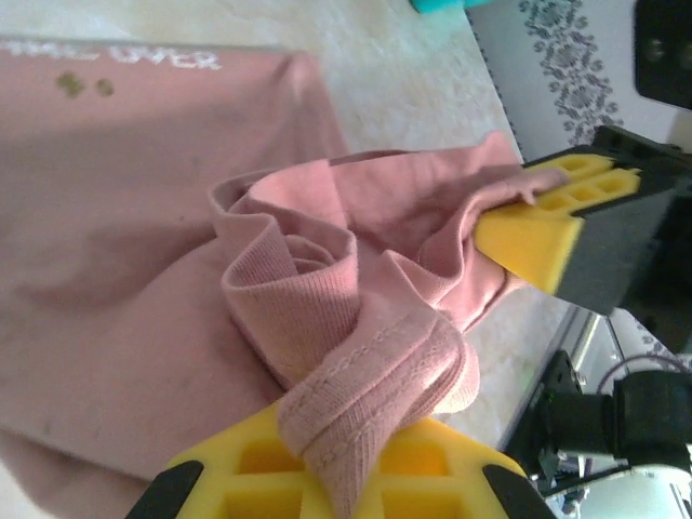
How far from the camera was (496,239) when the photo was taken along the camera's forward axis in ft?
0.565

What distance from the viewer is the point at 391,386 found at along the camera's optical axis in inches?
2.56

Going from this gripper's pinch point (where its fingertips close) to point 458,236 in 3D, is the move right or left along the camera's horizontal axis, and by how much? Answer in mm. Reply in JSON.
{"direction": "right", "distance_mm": 41}

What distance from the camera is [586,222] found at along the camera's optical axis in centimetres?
15.4

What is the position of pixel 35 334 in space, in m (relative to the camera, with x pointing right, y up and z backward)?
(-0.121, -0.028, -0.167)

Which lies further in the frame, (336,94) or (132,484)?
(336,94)

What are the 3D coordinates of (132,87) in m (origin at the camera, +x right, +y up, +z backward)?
(-0.111, 0.095, -0.226)

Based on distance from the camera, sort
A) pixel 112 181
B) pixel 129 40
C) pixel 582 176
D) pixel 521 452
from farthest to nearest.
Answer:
pixel 521 452, pixel 129 40, pixel 112 181, pixel 582 176

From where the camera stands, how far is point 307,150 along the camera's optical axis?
30.1 centimetres

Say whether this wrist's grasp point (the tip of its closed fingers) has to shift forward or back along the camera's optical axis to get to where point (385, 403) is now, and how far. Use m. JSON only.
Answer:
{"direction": "back", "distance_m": 0.030}

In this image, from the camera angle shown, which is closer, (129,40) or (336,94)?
(129,40)

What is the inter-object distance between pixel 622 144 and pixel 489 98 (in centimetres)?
38.9

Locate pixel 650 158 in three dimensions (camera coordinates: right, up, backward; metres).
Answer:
(0.131, 0.044, -0.177)

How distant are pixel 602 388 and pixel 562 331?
13.6cm

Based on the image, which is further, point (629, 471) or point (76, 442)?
point (629, 471)

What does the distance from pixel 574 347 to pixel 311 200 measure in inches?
21.25

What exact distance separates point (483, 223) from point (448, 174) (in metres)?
0.025

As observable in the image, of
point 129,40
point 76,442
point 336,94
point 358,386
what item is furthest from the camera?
point 336,94

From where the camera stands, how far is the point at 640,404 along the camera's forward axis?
0.371 m

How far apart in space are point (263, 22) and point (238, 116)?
3.47 inches

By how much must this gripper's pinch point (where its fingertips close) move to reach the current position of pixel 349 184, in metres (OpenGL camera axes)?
(0.003, 0.064, -0.065)

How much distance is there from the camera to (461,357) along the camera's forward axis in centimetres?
7.2

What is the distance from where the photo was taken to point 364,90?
0.368 meters

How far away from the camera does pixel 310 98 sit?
1.036 feet

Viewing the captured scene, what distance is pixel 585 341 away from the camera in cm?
59.4

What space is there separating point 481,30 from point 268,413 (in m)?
0.710

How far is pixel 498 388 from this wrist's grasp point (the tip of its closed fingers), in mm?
365
